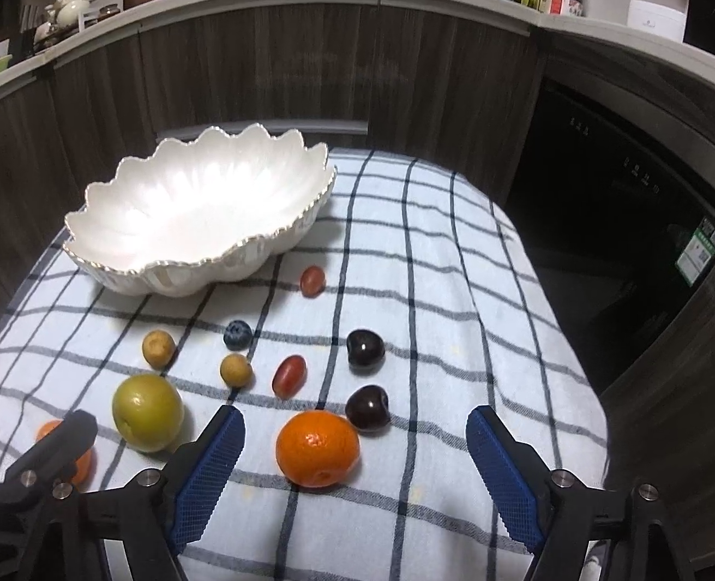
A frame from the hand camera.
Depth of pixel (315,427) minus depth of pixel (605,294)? Approximately -29.9 centimeters.
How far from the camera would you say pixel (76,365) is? Approximately 20.3 centimeters.
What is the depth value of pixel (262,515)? Approximately 15.1 centimeters.
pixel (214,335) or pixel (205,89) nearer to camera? Pixel (214,335).
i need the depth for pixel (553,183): Approximately 61.2 centimeters.
